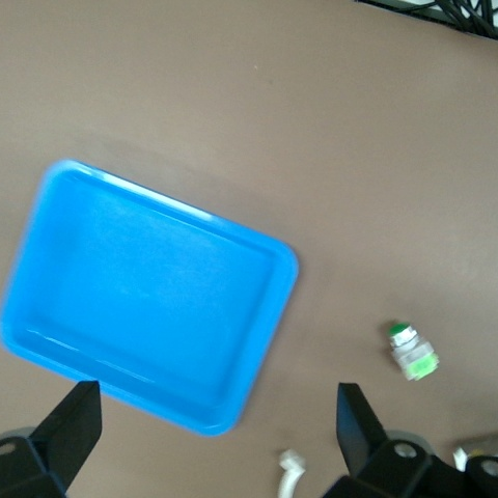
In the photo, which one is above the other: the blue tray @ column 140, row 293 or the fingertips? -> the blue tray @ column 140, row 293
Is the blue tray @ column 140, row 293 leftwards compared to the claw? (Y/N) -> Y
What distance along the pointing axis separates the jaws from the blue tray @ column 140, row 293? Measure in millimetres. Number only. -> 363
